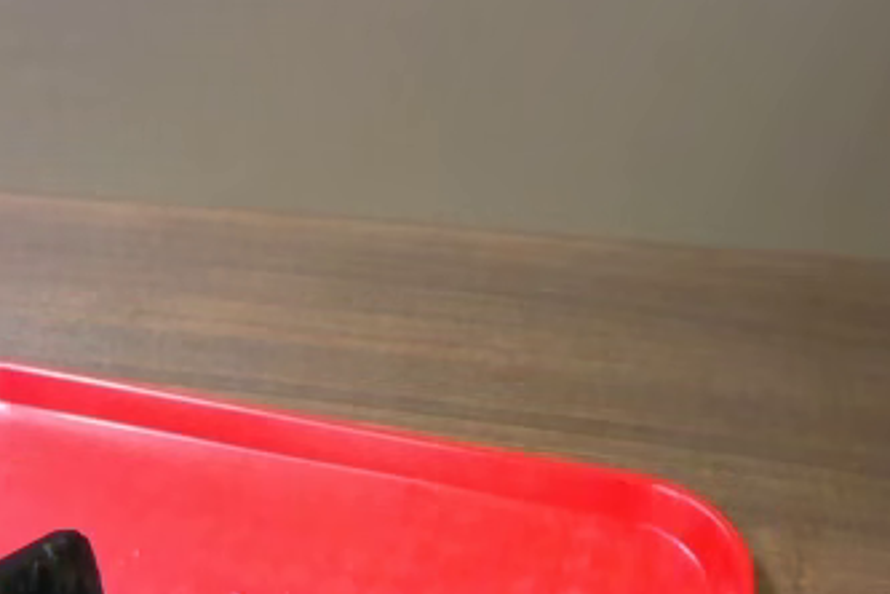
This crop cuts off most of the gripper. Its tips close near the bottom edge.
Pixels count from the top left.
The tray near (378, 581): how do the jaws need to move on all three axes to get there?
Left 0.054 m; down 0.180 m; forward 0.178 m

